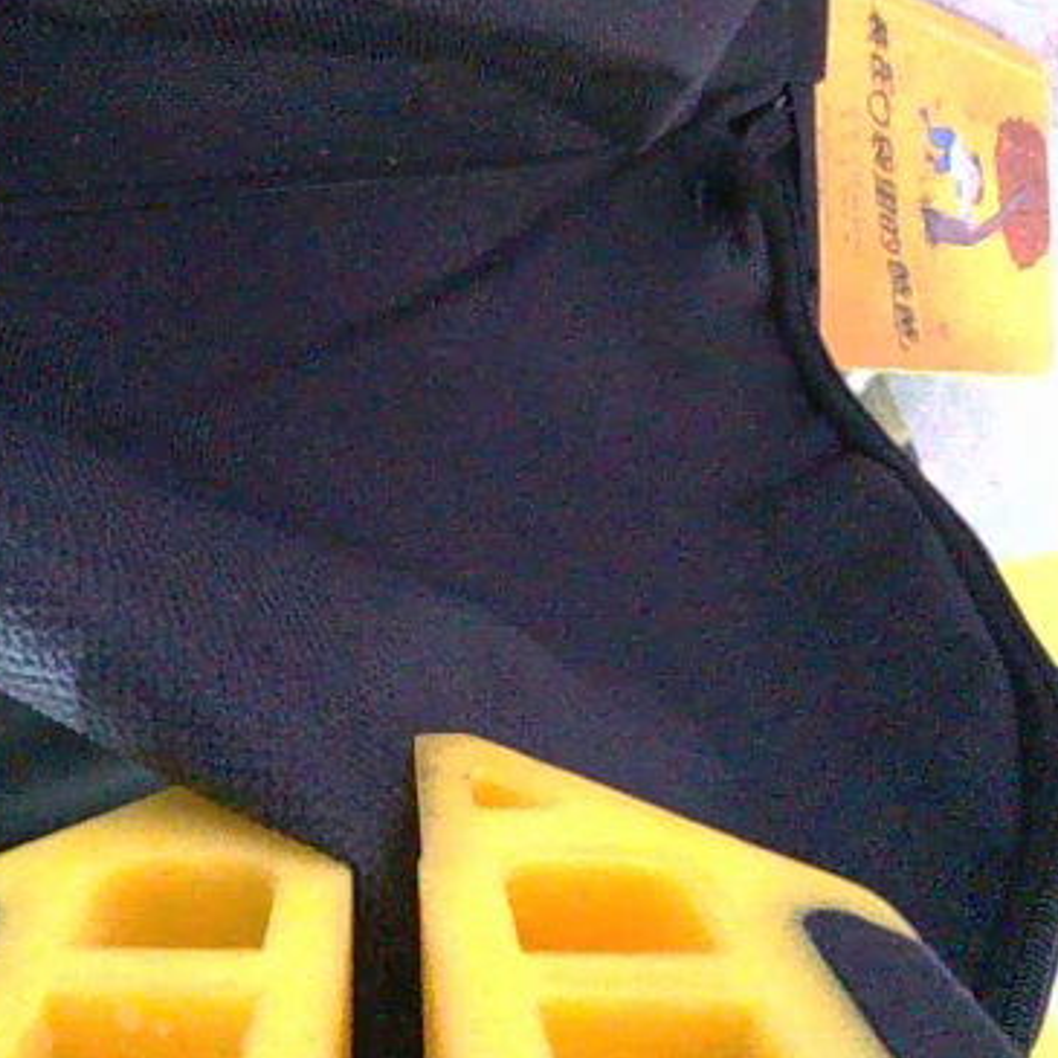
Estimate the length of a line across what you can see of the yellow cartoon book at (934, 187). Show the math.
Physical size ≈ 14.4 cm
Opposite edges: (934, 7), (934, 369)
Size in the image = 369 - 7 = 362 px
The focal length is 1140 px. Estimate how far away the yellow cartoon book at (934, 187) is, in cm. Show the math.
Depth = focal length · physical size / size in the image = 1140 · 14.4 / 362 = 45.3 cm
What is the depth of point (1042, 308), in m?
0.51
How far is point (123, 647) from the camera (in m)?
0.07
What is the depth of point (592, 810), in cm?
7.6
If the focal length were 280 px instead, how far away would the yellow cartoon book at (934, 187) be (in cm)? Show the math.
Depth = focal length · physical size / size in the image = 280 · 14.4 / 362 = 11.1 cm
